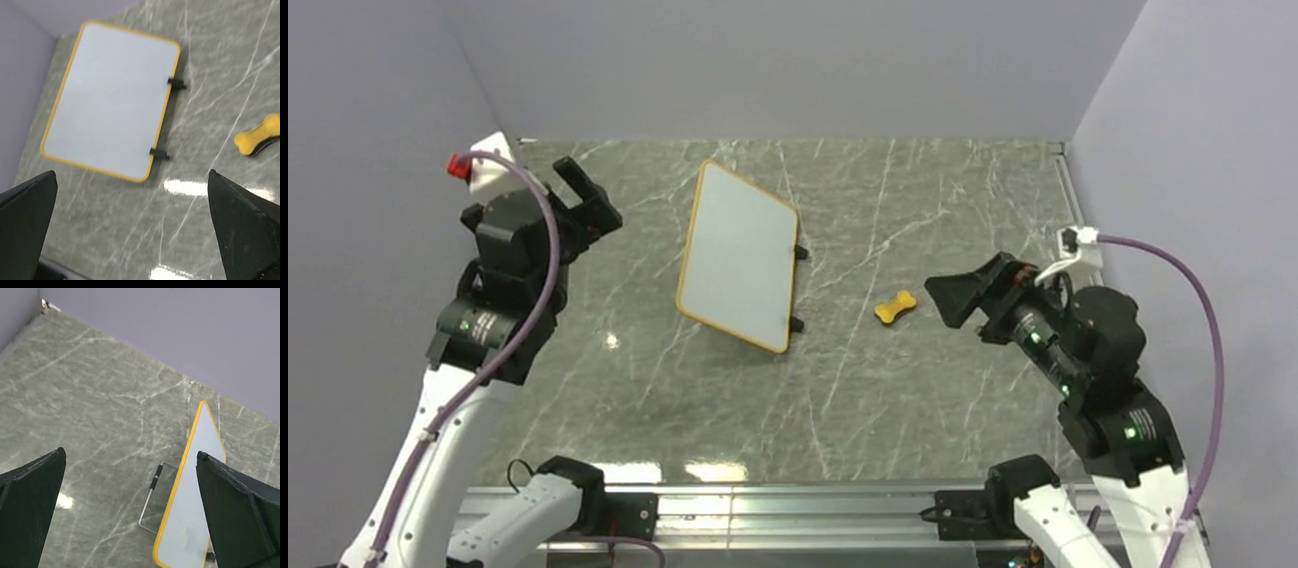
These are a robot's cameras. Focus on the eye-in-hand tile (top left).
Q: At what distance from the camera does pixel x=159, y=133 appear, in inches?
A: About 19.9 inches
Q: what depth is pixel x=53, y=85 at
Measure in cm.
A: About 89.1 centimeters
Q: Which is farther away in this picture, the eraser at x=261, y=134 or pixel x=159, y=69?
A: Pixel x=159, y=69
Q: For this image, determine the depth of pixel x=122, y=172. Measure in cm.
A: About 48.9 centimeters
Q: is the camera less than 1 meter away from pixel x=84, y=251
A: Yes
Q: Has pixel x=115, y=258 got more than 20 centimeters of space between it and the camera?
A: Yes
